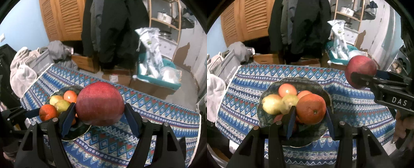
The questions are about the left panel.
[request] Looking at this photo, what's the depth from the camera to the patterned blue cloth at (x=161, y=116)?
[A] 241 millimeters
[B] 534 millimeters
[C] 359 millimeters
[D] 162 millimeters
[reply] [A] 241 millimeters
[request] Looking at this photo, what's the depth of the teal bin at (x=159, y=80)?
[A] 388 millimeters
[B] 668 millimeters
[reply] [A] 388 millimeters
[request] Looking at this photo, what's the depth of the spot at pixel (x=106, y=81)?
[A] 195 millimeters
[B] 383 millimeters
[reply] [B] 383 millimeters
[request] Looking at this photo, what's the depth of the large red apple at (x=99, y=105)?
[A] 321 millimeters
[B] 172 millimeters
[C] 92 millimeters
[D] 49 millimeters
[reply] [C] 92 millimeters
